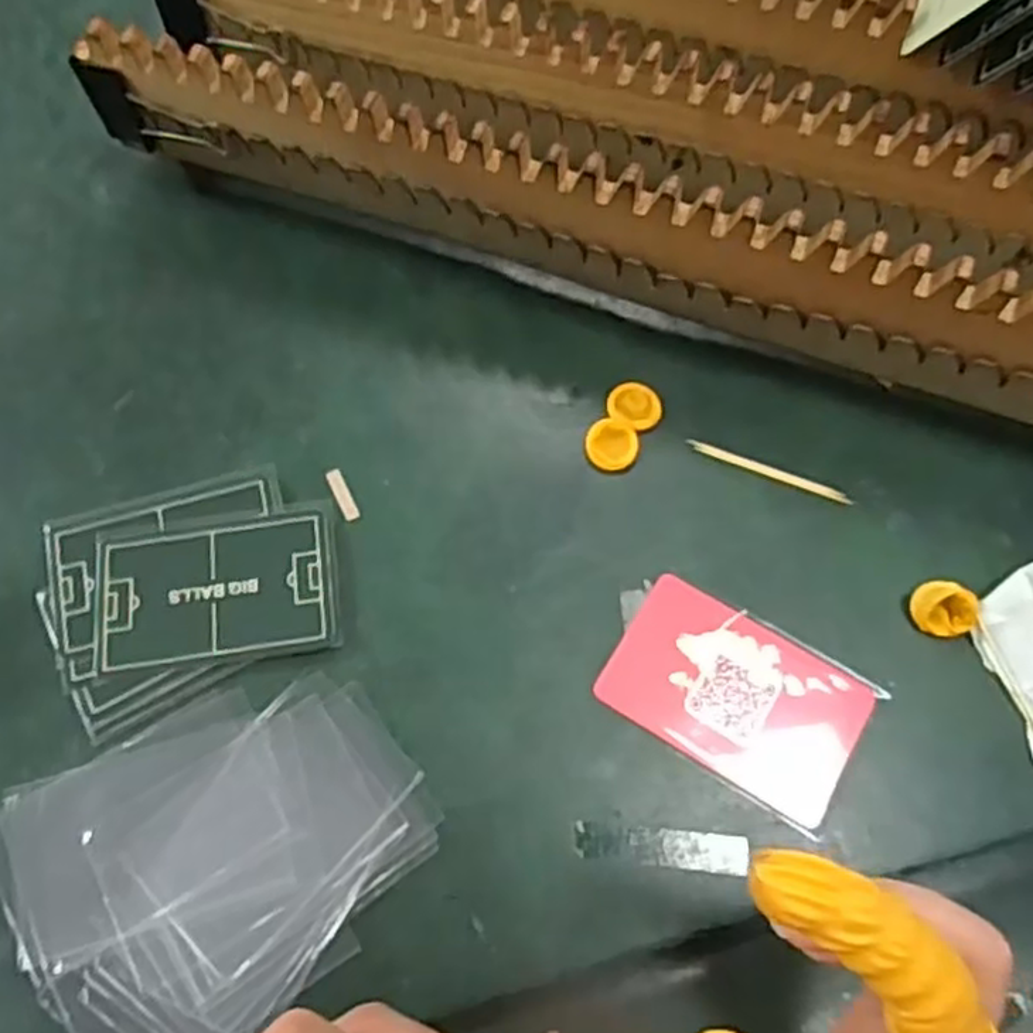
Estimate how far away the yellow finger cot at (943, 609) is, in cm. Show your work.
Endpoints: (907, 609), (979, 609)
Actual size ~ 2.6 cm
Apparent size = 979 - 907 = 72 px
Focal length ~ 920 px
Distance = focal length * actual size / apparent size = 920 * 2.6 / 72 = 33.2 cm
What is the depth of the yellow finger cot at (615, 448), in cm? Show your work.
Endpoints: (611, 417), (611, 473)
Actual size ~ 2.2 cm
Apparent size = 473 - 417 = 56 px
Distance = focal length * actual size / apparent size = 920 * 2.2 / 56 = 36.1 cm
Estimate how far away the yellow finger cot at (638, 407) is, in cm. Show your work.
Endpoints: (610, 391), (662, 419)
Actual size ~ 2.4 cm
Apparent size = sqrt((662 - 610)**2 + (419 - 391)**2) = 59 px
Distance = focal length * actual size / apparent size = 920 * 2.4 / 59 = 37.4 cm
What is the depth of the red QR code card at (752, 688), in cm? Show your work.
Endpoints: (621, 637), (847, 764)
Actual size ~ 9.2 cm
Apparent size = sqrt((847 - 621)**2 + (764 - 637)**2) = 259 px
Distance = focal length * actual size / apparent size = 920 * 9.2 / 259 = 32.7 cm
